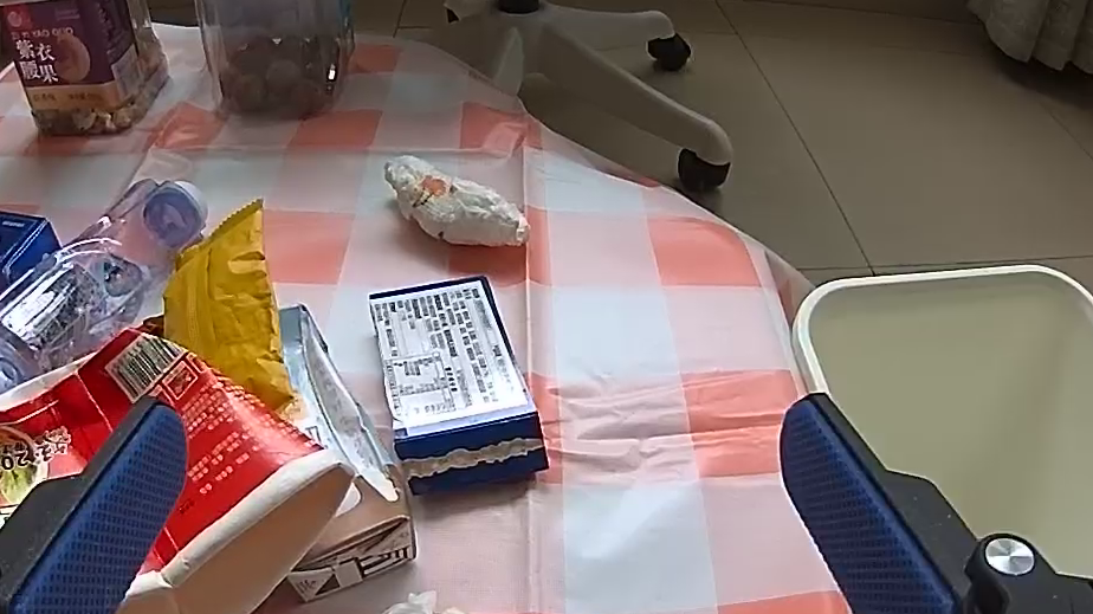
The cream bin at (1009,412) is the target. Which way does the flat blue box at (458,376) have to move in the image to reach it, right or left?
Right
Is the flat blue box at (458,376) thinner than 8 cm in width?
Yes
